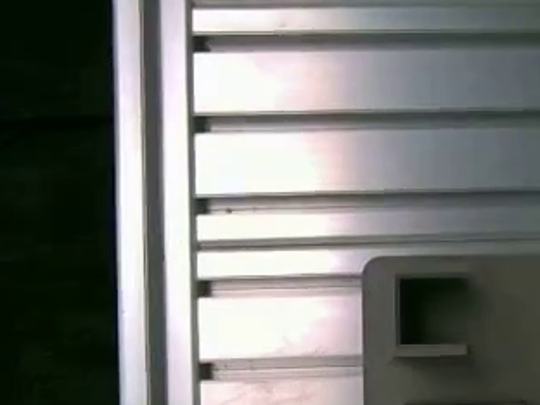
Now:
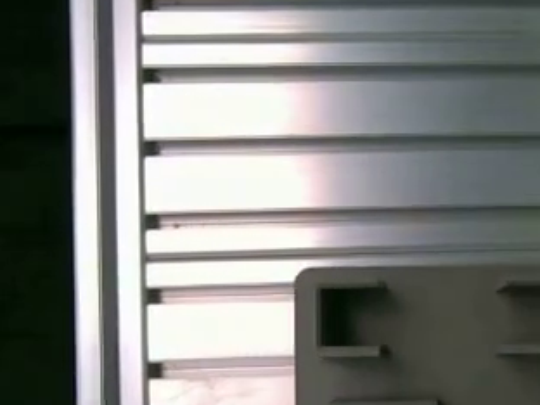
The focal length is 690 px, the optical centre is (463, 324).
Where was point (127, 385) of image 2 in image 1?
[175, 387]
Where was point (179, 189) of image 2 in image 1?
[232, 170]
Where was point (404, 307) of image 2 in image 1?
[487, 300]
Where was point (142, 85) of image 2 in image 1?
[192, 54]
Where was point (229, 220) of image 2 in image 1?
[288, 204]
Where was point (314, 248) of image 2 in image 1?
[383, 235]
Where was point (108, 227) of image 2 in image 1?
[154, 211]
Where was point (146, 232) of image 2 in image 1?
[196, 218]
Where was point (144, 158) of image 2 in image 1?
[194, 135]
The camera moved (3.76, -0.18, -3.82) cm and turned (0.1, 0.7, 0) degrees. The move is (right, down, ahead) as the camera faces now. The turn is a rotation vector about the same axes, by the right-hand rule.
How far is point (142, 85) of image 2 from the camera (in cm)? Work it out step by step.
Match in image 1: (192, 54)
Lens distortion: small
With the camera's turn undone = (192, 54) rotated by (-0.1, -0.7, 0) degrees = (182, 54)
Disparity in x = 182 − 142 = 40 px
Pixels from centre = 182 − 463 = -281 px
Depth = (focal length × move right − pixels from centre × move ahead) ÷ disparity = (690 × 3.76 − (-281) × (-3.82)) ÷ 40 = (2594.4 − 1073.42) ÷ 40 = 1520.98 ÷ 40 = 38.0 cm
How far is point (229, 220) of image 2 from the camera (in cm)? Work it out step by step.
Match in image 1: (288, 204)
Lens distortion: small
With the camera's turn undone = (288, 204) rotated by (-0.1, -0.7, 0) degrees = (279, 205)
Disparity in x = 279 − 229 = 50 px
Pixels from centre = 279 − 463 = -184 px
Depth = (focal length × move right − pixels from centre × move ahead) ÷ disparity = (690 × 3.76 − (-184) × (-3.82)) ÷ 50 = (2594.4 − 702.88) ÷ 50 = 1891.52 ÷ 50 = 37.8 cm
